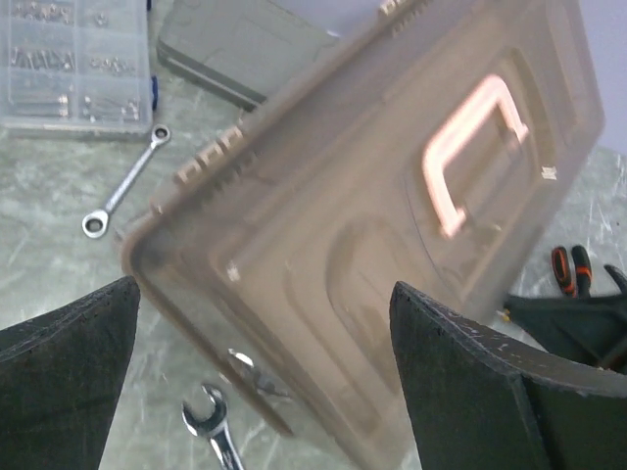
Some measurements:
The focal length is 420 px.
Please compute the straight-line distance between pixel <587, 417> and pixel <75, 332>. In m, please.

0.10

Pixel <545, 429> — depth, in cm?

6

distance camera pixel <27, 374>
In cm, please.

8

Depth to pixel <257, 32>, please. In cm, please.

47

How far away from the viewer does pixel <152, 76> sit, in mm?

416

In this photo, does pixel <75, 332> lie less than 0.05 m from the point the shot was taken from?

No.

